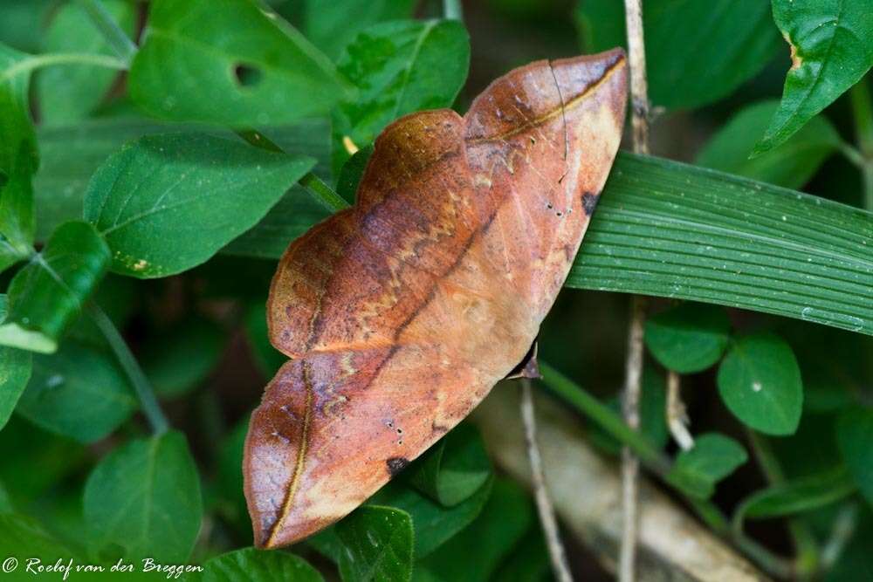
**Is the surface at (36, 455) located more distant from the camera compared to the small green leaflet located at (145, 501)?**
yes

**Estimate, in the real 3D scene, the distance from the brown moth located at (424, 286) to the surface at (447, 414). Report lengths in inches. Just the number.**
0.5

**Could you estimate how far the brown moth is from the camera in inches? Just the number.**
5.5

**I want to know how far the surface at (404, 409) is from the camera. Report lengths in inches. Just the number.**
5.4

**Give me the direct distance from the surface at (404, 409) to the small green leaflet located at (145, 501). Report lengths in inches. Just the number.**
1.4

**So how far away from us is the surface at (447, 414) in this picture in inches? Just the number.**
5.4

